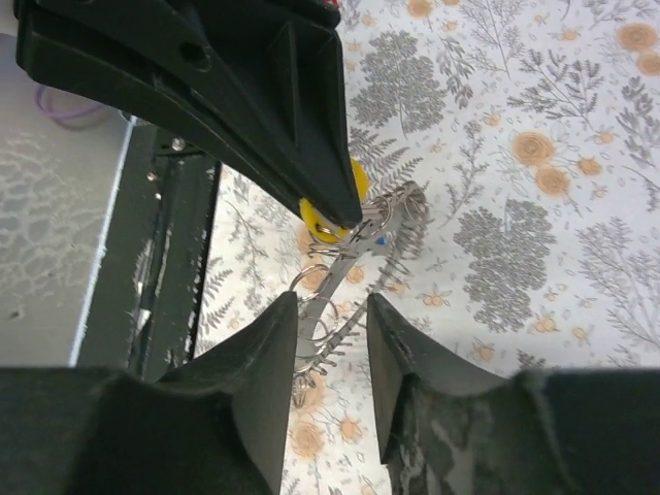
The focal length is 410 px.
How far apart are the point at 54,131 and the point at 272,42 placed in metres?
0.519

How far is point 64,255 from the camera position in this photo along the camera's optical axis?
45.4 centimetres

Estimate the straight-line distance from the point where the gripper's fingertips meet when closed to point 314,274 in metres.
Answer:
0.249

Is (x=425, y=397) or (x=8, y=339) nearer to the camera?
(x=425, y=397)

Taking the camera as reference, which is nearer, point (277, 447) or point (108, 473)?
point (108, 473)

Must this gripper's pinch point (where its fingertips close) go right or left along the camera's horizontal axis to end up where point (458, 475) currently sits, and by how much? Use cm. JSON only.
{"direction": "right", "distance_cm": 1.7}

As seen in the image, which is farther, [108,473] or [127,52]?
[127,52]

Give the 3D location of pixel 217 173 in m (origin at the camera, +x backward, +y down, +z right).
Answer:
(-0.461, -0.090, -0.133)

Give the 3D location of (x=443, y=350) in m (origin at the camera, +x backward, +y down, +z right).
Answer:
(-0.092, 0.022, 0.025)

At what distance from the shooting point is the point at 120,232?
0.451 meters

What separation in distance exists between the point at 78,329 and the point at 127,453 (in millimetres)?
458

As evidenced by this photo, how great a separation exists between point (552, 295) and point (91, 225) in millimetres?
490

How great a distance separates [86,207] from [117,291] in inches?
4.85

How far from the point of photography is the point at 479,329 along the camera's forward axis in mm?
354

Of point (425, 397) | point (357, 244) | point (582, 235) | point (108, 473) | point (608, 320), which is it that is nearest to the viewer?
point (108, 473)

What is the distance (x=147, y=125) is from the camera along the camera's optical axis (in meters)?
0.503

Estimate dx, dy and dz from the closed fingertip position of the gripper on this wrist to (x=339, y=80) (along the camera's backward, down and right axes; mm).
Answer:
(-14, -88, 3)

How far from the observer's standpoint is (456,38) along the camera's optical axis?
0.473 m

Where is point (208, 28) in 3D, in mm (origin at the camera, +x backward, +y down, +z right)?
(-137, -77, -43)

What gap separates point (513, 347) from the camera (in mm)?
344

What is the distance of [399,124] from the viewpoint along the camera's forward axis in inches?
17.46

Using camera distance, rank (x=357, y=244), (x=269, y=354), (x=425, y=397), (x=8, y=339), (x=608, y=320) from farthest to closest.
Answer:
(x=8, y=339), (x=608, y=320), (x=357, y=244), (x=269, y=354), (x=425, y=397)

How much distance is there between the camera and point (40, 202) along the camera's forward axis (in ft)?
1.603

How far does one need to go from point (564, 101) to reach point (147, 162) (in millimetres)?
471

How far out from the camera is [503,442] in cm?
3.9

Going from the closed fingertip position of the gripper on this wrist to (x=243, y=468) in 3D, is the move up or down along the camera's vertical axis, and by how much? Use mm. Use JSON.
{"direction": "down", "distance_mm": 19}

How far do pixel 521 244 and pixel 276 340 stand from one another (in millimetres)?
334
